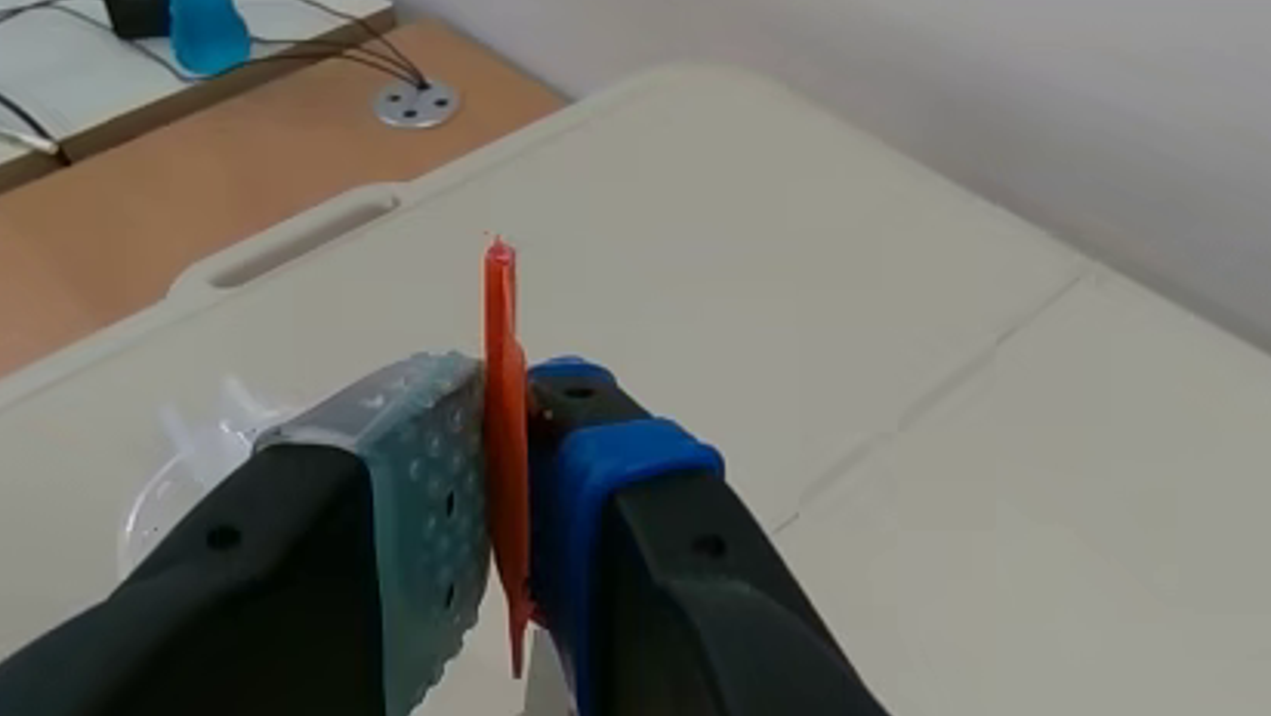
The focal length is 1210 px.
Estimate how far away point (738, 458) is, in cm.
49.9
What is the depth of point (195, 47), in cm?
108.2
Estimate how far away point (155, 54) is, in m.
1.102
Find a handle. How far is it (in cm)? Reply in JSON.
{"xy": [310, 229], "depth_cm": 60.5}
